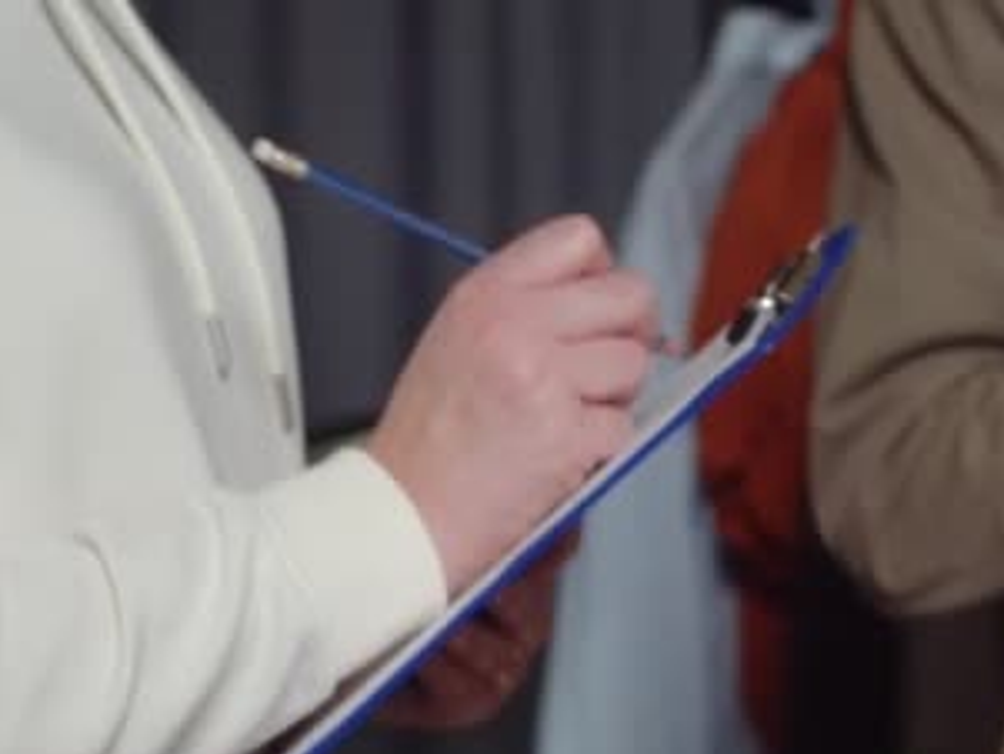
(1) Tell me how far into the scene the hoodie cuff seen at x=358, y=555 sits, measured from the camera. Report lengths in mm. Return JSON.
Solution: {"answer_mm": 1235}
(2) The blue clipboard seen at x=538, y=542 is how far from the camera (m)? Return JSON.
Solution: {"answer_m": 1.222}
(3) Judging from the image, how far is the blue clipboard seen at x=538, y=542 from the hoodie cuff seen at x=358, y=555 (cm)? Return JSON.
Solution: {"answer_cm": 6.0}
